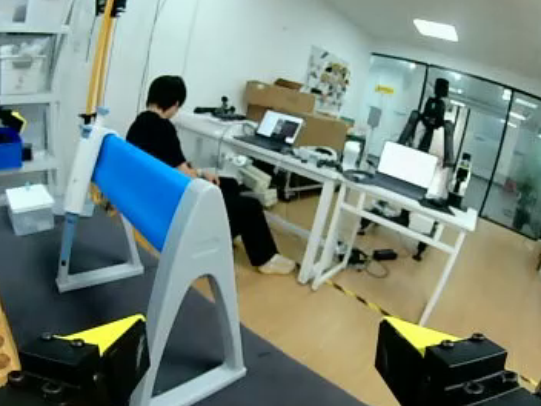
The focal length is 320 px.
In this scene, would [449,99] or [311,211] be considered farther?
[449,99]

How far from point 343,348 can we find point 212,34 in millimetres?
2892

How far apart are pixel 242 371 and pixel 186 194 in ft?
0.862

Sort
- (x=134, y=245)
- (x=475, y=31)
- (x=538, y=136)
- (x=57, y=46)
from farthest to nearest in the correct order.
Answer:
(x=538, y=136)
(x=475, y=31)
(x=57, y=46)
(x=134, y=245)

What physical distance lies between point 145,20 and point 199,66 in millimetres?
754

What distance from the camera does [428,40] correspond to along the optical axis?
441.9 cm

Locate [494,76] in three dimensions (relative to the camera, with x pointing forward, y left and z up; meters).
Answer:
(4.189, -3.755, 2.133)

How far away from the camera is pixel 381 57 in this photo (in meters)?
5.454

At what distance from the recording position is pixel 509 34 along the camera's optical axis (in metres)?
2.756

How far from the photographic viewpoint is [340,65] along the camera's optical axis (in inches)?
185.18

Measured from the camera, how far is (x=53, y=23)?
1.362m

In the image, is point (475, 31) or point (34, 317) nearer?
point (34, 317)

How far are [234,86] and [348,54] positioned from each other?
2.587 metres

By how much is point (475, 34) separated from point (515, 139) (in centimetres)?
198.9

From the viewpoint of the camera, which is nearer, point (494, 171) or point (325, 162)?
point (325, 162)

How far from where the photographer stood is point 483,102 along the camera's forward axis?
4469 mm

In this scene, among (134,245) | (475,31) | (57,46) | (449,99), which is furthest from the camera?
(449,99)

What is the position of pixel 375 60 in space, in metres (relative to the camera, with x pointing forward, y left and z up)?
(5.544, -2.011, 2.710)

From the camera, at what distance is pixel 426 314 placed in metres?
1.547

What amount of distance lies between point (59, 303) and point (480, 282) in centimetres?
308.6

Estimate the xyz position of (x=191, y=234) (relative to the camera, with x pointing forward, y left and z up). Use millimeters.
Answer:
(240, 60, -24)

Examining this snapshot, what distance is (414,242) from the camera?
3111mm

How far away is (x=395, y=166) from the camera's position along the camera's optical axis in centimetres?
185.6
